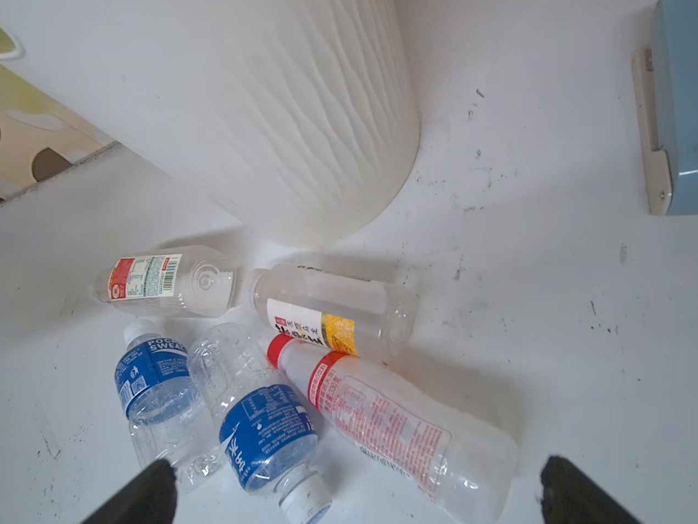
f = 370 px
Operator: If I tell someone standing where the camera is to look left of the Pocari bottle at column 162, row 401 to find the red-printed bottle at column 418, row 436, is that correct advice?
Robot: no
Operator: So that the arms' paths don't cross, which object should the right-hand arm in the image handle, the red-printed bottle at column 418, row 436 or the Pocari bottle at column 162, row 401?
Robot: the red-printed bottle
